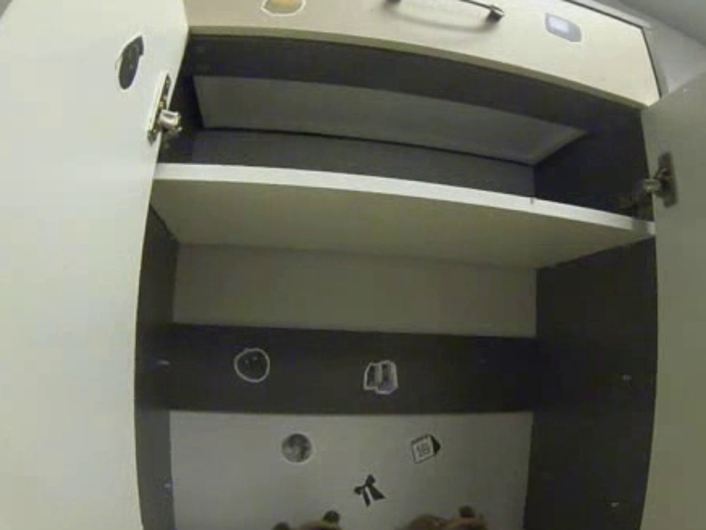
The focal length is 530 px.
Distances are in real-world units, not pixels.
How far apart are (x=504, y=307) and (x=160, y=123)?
0.518 metres

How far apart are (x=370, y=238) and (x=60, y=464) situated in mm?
446

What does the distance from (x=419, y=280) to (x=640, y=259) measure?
293 mm

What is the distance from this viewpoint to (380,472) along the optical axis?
629 mm

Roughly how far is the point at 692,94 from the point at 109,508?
0.629m

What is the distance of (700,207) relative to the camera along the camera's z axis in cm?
39.9

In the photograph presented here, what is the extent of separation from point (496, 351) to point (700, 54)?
2358 millimetres

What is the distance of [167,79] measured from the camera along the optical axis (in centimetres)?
38.7

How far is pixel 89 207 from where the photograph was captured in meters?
0.255

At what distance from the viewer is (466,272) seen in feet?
2.282

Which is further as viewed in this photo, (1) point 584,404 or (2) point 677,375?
(1) point 584,404

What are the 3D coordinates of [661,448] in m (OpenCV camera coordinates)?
(0.296, 0.191, 0.401)

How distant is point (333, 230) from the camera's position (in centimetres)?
56.1

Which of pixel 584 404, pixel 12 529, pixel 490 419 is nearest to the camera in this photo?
pixel 12 529

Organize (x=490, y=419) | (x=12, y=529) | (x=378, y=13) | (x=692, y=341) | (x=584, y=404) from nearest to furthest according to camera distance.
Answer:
1. (x=12, y=529)
2. (x=692, y=341)
3. (x=378, y=13)
4. (x=584, y=404)
5. (x=490, y=419)

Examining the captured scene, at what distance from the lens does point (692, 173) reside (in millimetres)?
412

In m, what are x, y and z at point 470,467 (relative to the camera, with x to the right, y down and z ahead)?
(0.161, 0.315, 0.646)

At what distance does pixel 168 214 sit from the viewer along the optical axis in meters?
0.502

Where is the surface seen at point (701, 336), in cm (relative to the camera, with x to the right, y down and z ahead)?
(30.9, 6.2, 37.9)

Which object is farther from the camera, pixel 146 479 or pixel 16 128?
pixel 146 479

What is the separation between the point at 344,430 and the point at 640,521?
385mm

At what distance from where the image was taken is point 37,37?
0.520 ft

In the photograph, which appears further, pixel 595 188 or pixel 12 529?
pixel 595 188
